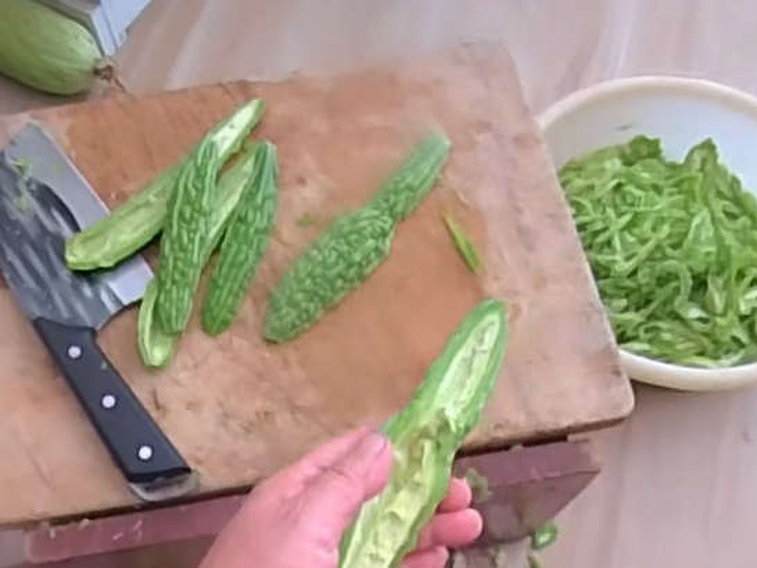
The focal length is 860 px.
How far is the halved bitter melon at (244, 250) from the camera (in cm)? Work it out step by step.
Opposite edges: (276, 151), (203, 329)
Actual span ~ 12.7 cm
Span in the image = sqrt((276 - 203)**2 + (329 - 151)**2) = 192 px
Distance = focal length * actual span / span in the image = 860 * 12.7 / 192 = 56.9 cm
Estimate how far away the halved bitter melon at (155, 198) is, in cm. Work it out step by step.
Opposite edges: (65, 261), (264, 106)
Actual span ~ 16.9 cm
Span in the image = sqrt((264 - 65)**2 + (261 - 106)**2) = 252 px
Distance = focal length * actual span / span in the image = 860 * 16.9 / 252 = 57.7 cm
